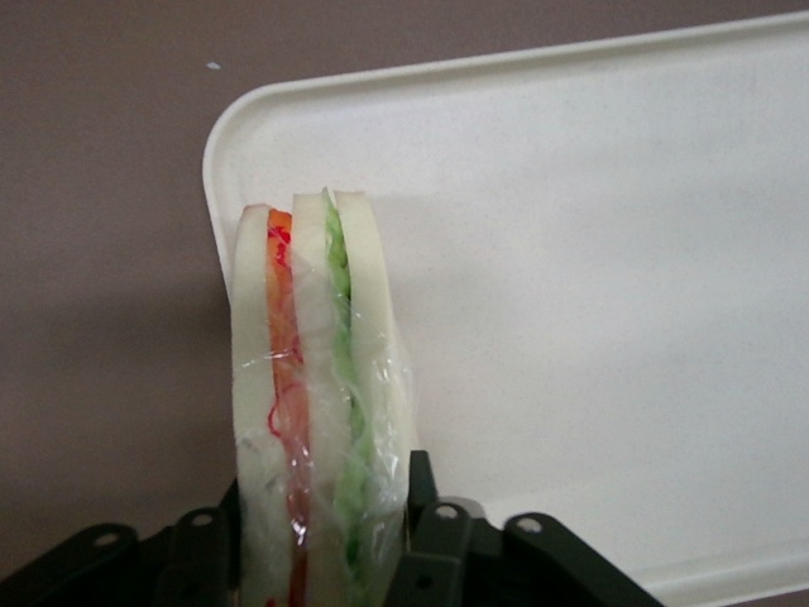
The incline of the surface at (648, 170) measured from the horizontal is 1 deg.
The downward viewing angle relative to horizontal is 80 deg.
